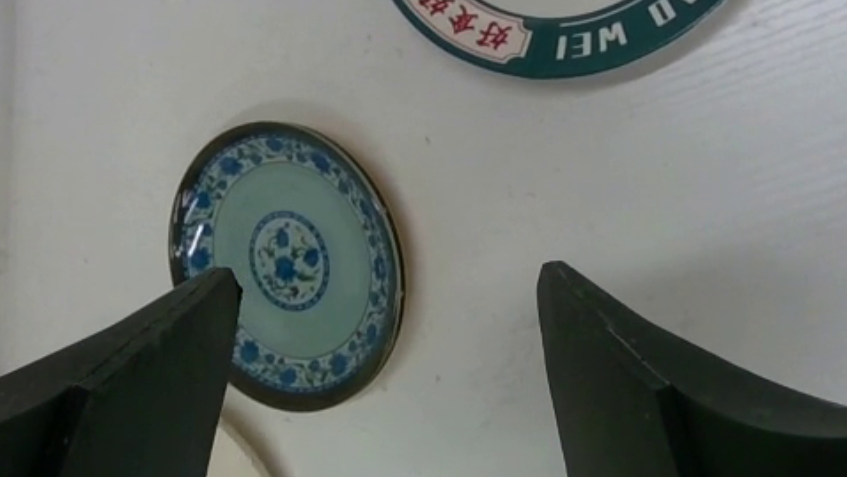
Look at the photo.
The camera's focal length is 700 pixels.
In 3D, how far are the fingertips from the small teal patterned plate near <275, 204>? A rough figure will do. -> 9 inches.
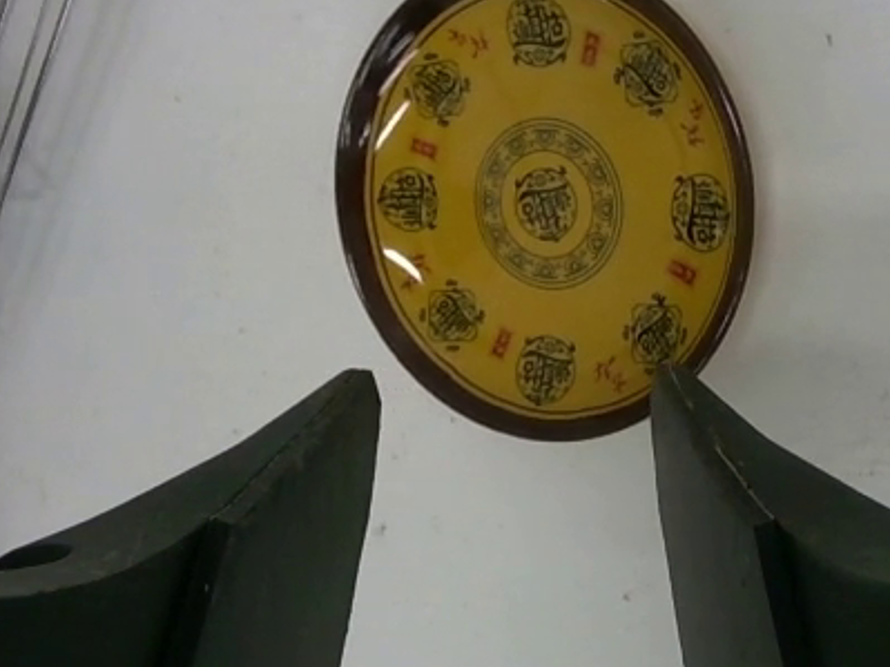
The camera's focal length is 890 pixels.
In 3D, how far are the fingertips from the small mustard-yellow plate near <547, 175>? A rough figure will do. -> 6 inches.
